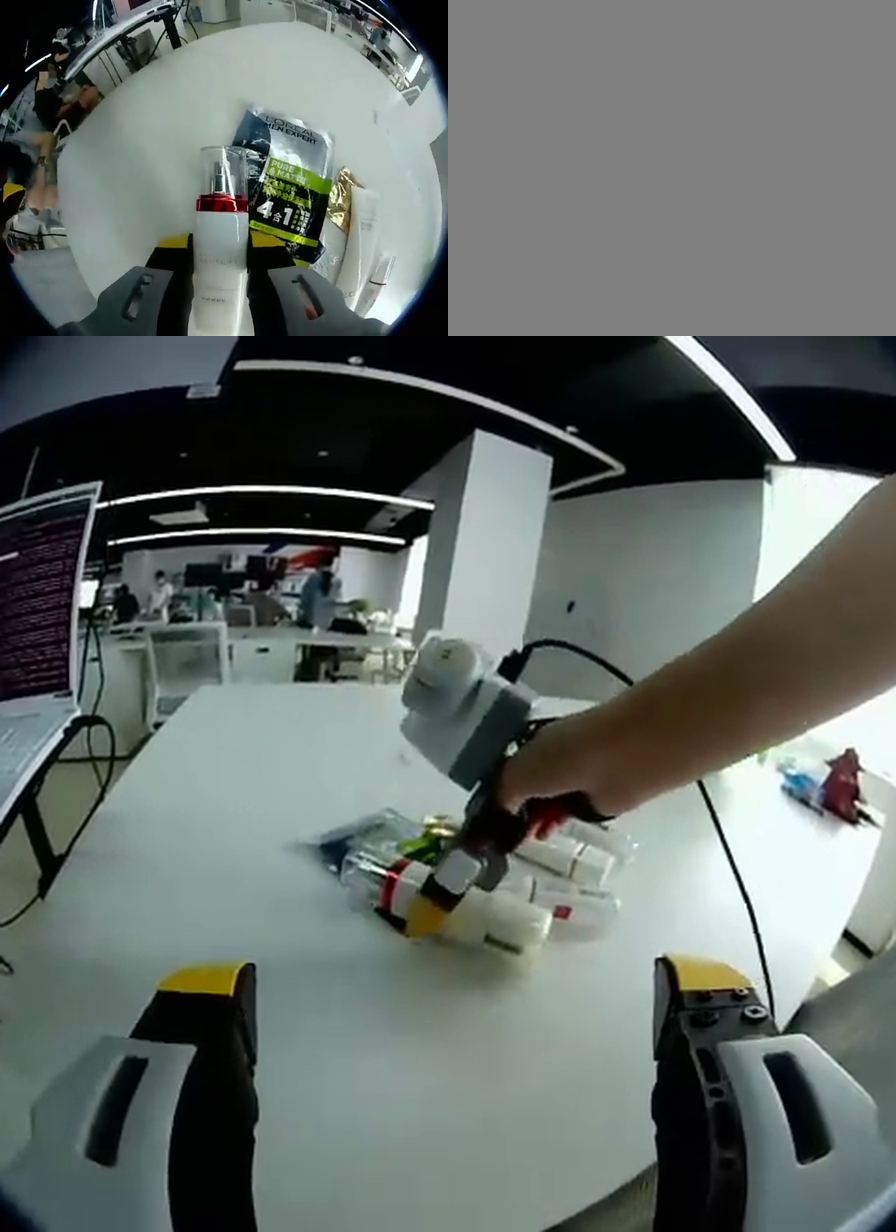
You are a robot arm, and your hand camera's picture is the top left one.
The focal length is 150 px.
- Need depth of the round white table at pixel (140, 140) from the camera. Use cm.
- About 17.7 centimeters from the camera.
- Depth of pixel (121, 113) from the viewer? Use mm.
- Somewhere near 204 millimeters.
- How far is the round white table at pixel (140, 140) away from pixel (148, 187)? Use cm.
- roughly 6.9 centimeters
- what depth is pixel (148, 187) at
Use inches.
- 6.0 inches from the camera.
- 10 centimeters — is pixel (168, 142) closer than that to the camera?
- no
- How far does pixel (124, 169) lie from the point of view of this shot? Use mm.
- 165 millimeters from the camera.
